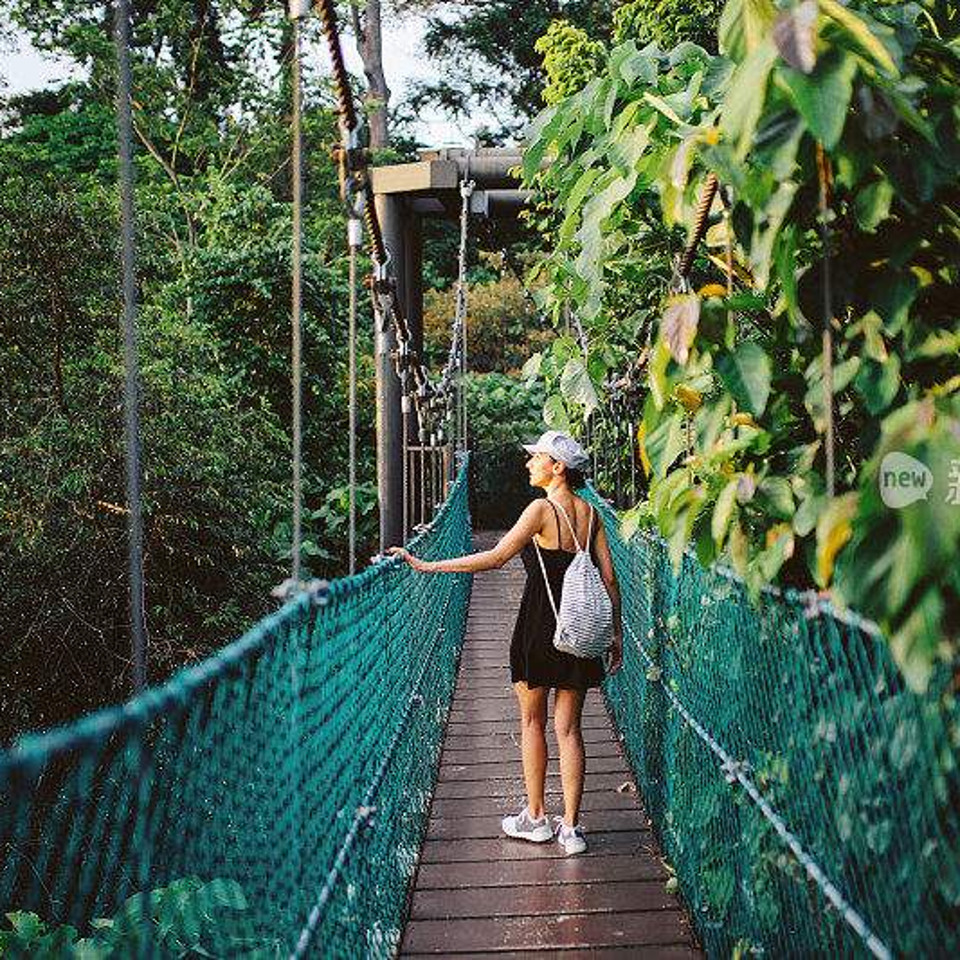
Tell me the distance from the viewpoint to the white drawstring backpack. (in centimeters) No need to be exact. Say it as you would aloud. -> Four hundred eighty-five centimetres
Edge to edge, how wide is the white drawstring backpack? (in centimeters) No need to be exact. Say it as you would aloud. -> Twenty-three centimetres
